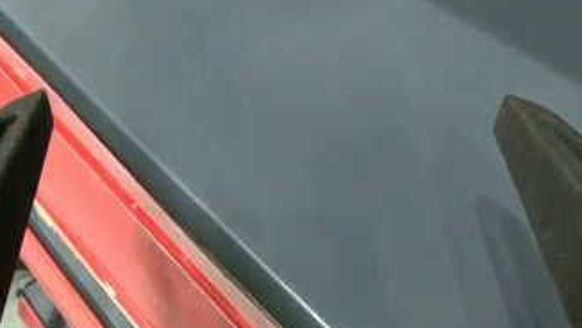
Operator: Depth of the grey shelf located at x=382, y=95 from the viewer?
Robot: About 216 mm.
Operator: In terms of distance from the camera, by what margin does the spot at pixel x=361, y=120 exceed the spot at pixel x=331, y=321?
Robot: About 44 mm.
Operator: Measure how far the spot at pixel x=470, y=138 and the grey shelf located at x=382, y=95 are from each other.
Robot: About 34 mm.
